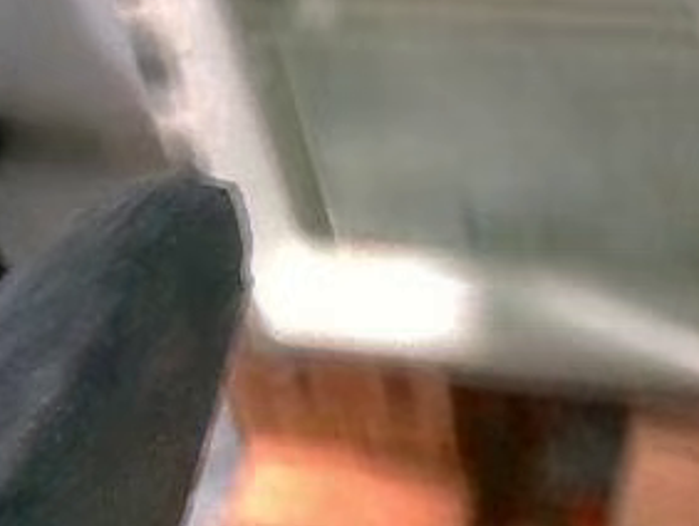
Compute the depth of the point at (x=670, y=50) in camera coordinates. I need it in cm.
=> 60.2
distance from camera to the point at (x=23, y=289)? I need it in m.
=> 0.076
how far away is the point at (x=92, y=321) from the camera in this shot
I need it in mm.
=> 73
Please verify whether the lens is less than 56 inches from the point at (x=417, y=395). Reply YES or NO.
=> YES.
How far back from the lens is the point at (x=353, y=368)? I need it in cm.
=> 83.0
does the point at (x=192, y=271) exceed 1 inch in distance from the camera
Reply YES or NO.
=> YES.
